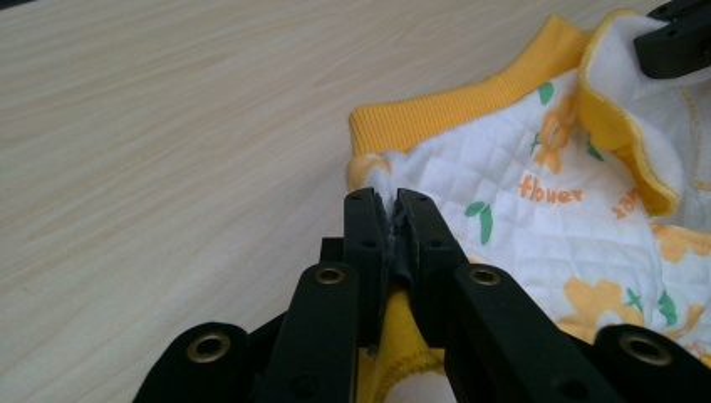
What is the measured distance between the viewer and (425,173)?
107mm

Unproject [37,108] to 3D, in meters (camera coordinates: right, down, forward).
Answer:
(-0.190, -0.056, 0.216)

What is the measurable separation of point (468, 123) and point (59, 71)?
0.26 meters

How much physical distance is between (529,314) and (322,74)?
0.23 m

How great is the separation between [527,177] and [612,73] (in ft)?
0.15

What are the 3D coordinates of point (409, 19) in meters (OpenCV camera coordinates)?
(0.043, -0.146, 0.290)

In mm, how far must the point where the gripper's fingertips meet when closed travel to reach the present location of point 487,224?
35

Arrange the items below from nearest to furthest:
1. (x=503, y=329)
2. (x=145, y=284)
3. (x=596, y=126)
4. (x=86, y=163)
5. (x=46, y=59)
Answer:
1. (x=503, y=329)
2. (x=596, y=126)
3. (x=145, y=284)
4. (x=86, y=163)
5. (x=46, y=59)

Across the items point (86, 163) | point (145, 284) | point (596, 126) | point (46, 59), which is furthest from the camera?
point (46, 59)

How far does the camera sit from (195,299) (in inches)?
6.85

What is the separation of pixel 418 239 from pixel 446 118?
0.05 meters

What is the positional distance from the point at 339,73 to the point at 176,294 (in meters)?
0.17

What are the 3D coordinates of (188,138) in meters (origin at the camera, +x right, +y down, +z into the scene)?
(-0.100, -0.038, 0.216)

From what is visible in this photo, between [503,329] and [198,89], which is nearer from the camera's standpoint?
[503,329]

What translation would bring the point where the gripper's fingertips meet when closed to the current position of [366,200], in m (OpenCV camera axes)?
(-0.007, -0.008, -0.021)

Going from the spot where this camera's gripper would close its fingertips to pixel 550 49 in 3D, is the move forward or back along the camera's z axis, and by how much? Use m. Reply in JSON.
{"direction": "forward", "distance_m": 0.026}

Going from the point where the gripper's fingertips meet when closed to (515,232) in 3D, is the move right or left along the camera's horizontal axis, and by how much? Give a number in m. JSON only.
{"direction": "right", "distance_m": 0.047}

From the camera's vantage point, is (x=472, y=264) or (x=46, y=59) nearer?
(x=472, y=264)

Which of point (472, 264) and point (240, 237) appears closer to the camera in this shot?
point (472, 264)

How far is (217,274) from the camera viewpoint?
0.18 m

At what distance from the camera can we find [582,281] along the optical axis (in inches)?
5.15

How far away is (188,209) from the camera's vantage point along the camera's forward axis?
0.20m

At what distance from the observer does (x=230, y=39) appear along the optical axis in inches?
10.21

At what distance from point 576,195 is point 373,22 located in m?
0.21

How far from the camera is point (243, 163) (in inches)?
8.35

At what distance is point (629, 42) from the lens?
0.456 ft

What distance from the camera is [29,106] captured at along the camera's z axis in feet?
0.71
